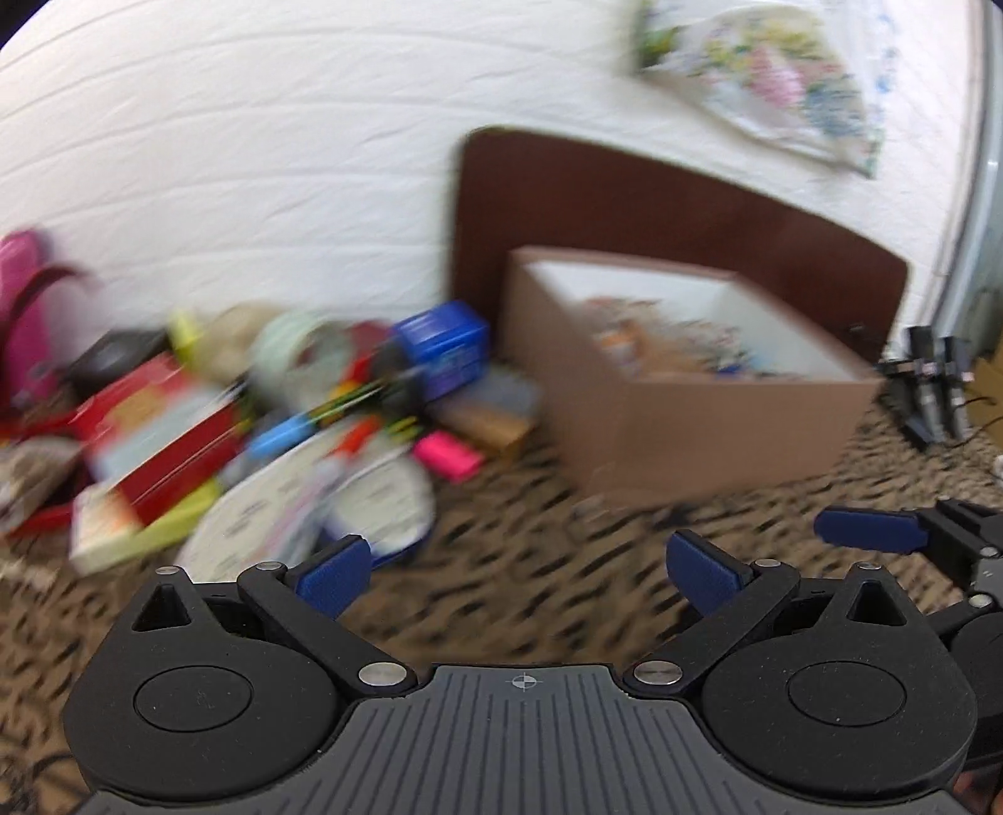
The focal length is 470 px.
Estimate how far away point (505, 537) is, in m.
0.310
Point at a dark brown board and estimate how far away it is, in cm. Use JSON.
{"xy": [527, 188], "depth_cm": 44.3}
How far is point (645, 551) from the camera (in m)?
0.313
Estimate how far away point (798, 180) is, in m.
0.527
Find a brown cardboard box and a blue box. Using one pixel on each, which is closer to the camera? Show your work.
Brown cardboard box: at (670, 437), depth ~ 30.2 cm
Blue box: at (444, 340), depth ~ 35.9 cm
Depths: 30.2 < 35.9
Closer to the camera: brown cardboard box
